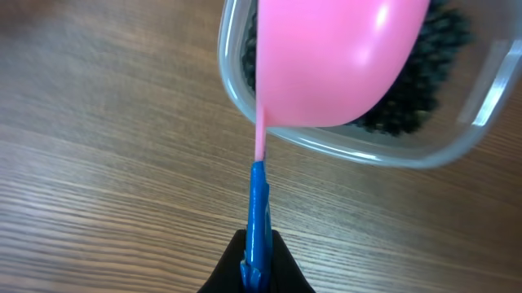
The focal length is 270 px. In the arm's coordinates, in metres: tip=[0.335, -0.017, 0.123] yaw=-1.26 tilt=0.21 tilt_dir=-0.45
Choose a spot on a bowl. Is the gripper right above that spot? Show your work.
Bowl: at (474, 94)
Where the gripper would land: (236, 144)
Gap right in the picture: about 0.138 m
Gap up in the picture: about 0.047 m
Picture right, in the arm's axes = (cos(yaw), sin(yaw)) = (cos(-1.26), sin(-1.26)) = (0.306, -0.952)
Picture up, in the arm's axes = (-sin(yaw), cos(yaw)) = (0.952, 0.306)
Move = gap right * picture right + gap up * picture up = 0.138 * (0.306, -0.952) + 0.047 * (0.952, 0.306) = (0.087, -0.117) m
Target = tip + move = (0.335, -0.017) + (0.087, -0.117) = (0.422, -0.134) m
Distance to move = sqrt(0.087^2 + (-0.117)^2) = 0.146 m
Lined up (within 0.02 m)? 0.146 >= 0.02, so no
